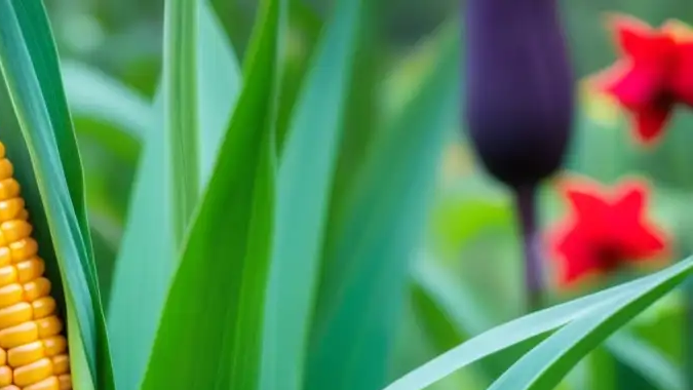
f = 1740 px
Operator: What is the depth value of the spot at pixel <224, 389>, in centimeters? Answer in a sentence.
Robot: Measured from the camera, the spot at pixel <224, 389> is 66.9 centimeters away.
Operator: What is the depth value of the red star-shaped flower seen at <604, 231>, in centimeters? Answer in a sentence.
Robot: Measured from the camera, the red star-shaped flower seen at <604, 231> is 118.4 centimeters away.
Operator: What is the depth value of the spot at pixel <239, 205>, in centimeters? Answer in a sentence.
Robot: Measured from the camera, the spot at pixel <239, 205> is 64.4 centimeters away.
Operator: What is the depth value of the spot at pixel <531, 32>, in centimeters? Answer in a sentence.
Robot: Measured from the camera, the spot at pixel <531, 32> is 94.9 centimeters away.
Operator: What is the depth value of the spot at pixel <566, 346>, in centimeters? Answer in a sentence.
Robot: Measured from the camera, the spot at pixel <566, 346> is 64.1 centimeters away.
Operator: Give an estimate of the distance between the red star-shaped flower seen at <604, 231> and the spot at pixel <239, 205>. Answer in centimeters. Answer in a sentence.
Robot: Between the red star-shaped flower seen at <604, 231> and the spot at pixel <239, 205>, the distance is 60.6 centimeters.
